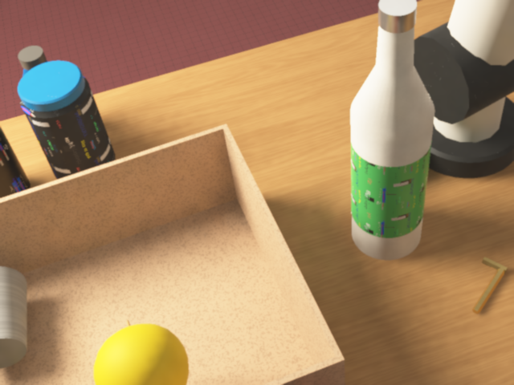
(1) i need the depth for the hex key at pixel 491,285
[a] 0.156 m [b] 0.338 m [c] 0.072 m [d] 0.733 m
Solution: d
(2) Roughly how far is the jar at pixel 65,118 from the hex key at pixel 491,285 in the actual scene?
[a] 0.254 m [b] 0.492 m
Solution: b
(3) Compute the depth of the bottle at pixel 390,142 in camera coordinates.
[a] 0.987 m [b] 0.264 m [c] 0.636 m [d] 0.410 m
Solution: c
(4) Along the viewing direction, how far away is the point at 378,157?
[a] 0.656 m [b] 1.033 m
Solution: a
